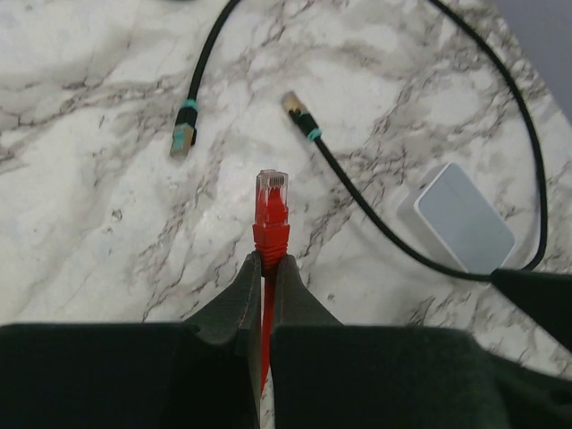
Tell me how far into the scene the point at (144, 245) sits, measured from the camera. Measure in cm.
approximately 23.6 cm

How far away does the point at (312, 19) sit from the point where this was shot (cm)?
approximately 31.0 cm

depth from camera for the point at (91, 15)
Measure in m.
approximately 0.247 m

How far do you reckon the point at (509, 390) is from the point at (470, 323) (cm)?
approximately 19.6 cm

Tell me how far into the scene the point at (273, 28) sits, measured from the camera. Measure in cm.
approximately 29.6 cm

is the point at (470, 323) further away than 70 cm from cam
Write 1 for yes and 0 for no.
0

